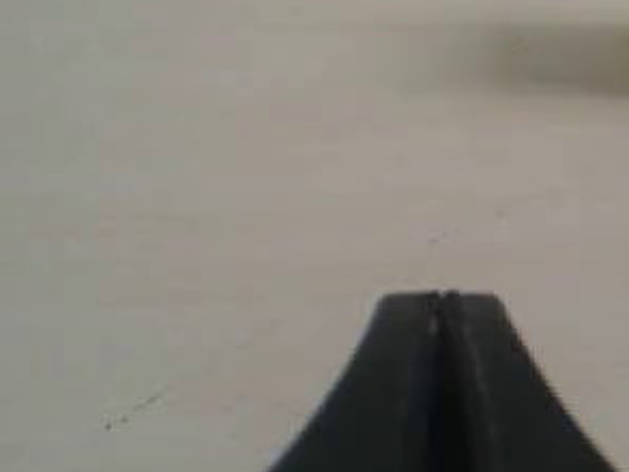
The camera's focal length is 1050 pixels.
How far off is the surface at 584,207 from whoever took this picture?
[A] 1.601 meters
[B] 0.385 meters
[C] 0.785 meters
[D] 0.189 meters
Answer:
[B]
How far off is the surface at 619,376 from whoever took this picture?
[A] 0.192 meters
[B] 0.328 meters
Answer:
[B]
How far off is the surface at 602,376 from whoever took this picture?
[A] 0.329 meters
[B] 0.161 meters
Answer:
[A]
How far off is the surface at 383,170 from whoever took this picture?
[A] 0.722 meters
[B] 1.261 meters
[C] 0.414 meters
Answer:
[C]
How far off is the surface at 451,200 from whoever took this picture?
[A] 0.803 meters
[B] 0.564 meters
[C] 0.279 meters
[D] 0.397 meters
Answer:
[D]
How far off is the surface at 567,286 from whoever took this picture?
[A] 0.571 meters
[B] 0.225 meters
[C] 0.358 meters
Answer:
[C]
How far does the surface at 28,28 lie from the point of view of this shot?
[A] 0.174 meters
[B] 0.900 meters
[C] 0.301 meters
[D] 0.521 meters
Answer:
[D]
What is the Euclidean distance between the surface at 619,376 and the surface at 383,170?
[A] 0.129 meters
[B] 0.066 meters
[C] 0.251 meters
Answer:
[A]
